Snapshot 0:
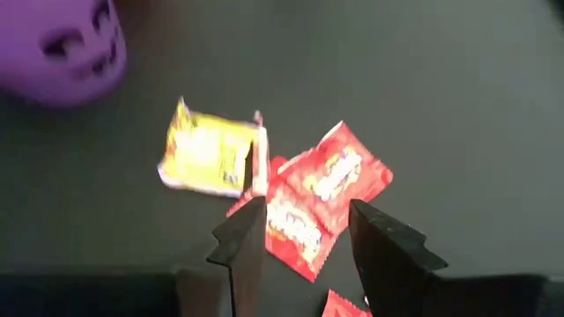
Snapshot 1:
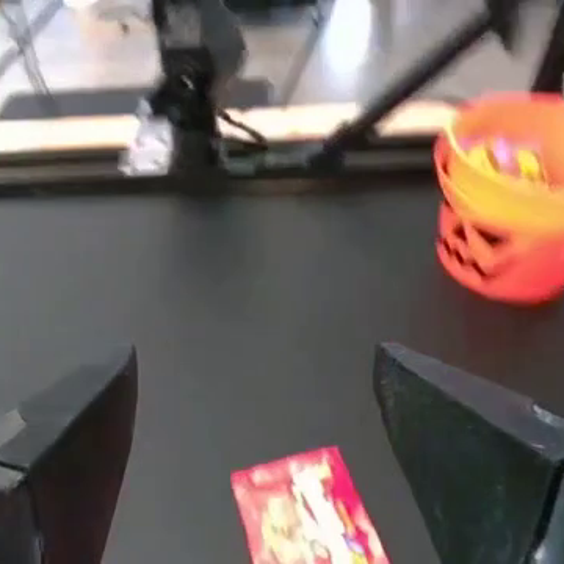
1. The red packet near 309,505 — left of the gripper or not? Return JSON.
{"result": false}
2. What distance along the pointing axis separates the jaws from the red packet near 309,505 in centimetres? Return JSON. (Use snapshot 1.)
{"result_cm": 15.0}
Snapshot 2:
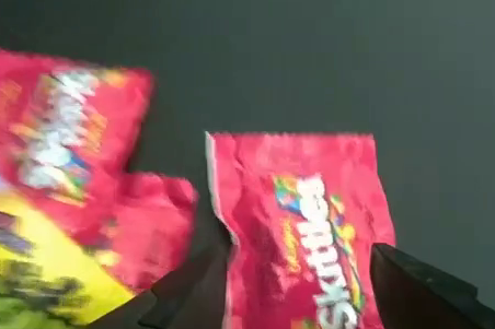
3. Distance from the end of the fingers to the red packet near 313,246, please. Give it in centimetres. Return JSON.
{"result_cm": 2.1}
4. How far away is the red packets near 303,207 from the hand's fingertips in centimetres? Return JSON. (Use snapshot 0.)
{"result_cm": 12.9}
